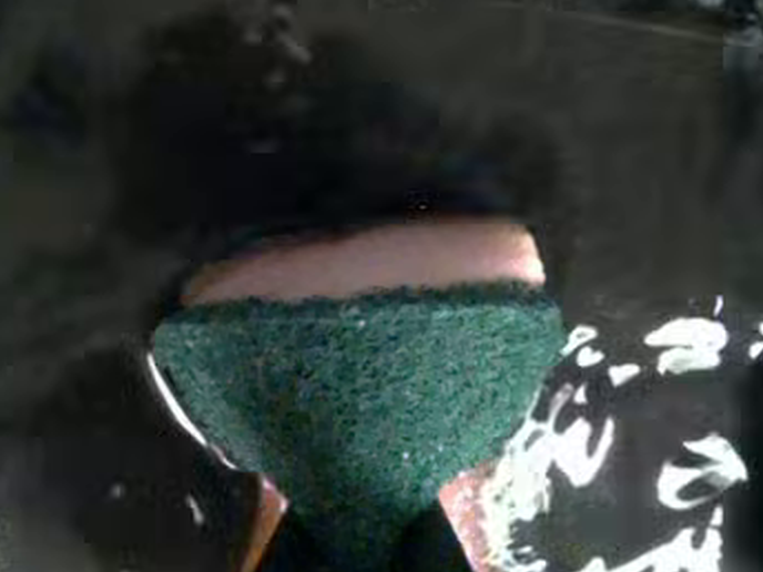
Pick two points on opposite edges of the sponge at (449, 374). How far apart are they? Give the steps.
Actual size ≈ 3.9 cm
Edge pixels: (274, 483), (557, 308)
Size in pixels = √((557 - 274)² + (483 - 308)²) = 333 px
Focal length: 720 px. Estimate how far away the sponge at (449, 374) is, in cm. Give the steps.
Depth = focal length · actual size / size in pixels = 720 · 3.9 / 333 = 8.4 cm
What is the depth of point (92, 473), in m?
0.099
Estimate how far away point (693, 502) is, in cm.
11.2
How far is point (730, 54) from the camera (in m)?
0.100
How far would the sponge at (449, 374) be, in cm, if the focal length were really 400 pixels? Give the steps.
Depth = focal length · actual size / size in pixels = 400 · 3.9 / 333 = 4.7 cm
